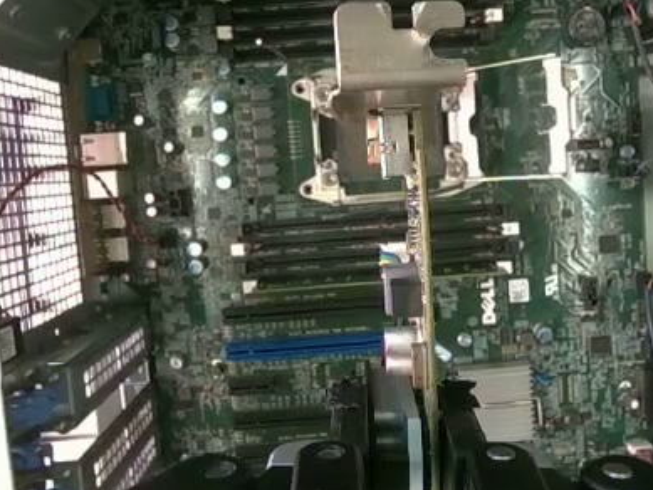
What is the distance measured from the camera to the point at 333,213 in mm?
370

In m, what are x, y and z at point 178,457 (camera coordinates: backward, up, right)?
(-0.392, -0.122, -0.085)

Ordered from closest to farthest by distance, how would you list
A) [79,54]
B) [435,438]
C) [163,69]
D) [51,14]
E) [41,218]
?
[435,438] → [51,14] → [41,218] → [79,54] → [163,69]

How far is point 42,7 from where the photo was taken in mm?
269

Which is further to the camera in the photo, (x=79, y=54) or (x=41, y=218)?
(x=79, y=54)

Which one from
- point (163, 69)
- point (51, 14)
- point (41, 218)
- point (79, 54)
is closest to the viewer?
point (51, 14)

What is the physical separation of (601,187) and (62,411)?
0.966ft

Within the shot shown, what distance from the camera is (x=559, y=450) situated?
15.11 inches

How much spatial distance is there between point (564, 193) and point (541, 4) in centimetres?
10.7

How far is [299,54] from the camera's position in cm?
36.0

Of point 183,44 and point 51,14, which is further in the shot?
point 183,44

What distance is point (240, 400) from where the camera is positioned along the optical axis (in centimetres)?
38.6

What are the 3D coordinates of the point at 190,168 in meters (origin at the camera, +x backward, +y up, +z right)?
(-0.371, 0.043, -0.075)

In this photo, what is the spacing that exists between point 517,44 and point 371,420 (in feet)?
0.92

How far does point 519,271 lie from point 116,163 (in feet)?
0.74

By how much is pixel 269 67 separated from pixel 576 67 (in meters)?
0.17

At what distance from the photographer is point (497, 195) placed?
36.6 cm

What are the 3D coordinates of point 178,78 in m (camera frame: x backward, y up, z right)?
(-0.365, 0.092, -0.081)

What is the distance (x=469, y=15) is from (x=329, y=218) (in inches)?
5.33

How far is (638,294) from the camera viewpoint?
0.37 meters

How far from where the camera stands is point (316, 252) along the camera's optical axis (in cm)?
37.2

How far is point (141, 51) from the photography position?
365mm

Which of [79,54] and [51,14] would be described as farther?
[79,54]
